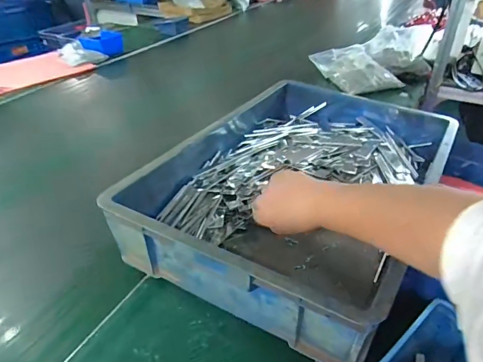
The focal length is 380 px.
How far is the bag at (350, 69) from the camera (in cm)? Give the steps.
Opposite edges: (309, 56), (404, 85)
Physical size ≈ 34.7 cm
Size in the image = √((404 − 309)² + (85 − 56)²) = 99 px
Distance from the camera = focal length × physical size ÷ size in the image = 380 × 34.7 ÷ 99 = 133.2 cm
